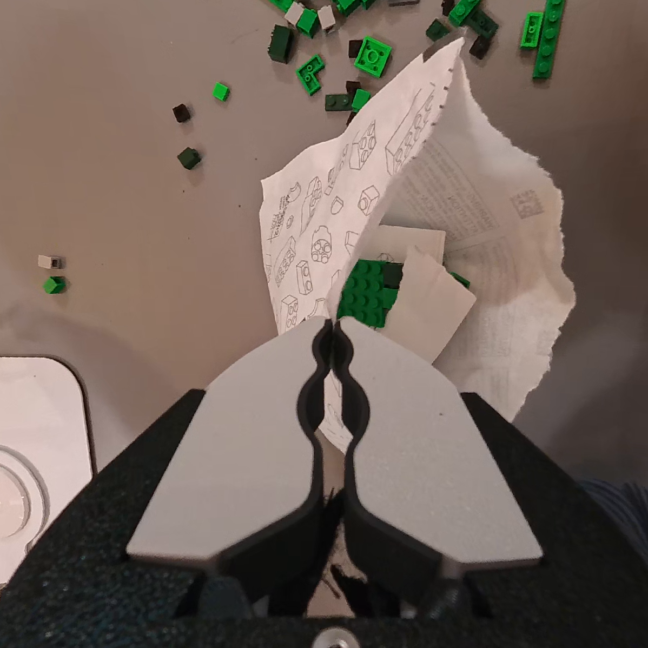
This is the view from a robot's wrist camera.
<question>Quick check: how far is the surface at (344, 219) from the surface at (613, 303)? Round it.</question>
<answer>roughly 0.19 meters</answer>
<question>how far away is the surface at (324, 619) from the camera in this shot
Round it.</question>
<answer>It's 0.05 meters away.</answer>
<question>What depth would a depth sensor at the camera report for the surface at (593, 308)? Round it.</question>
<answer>Somewhere near 0.25 meters.</answer>
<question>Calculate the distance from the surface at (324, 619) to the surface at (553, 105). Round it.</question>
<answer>Looks like 0.28 meters.</answer>
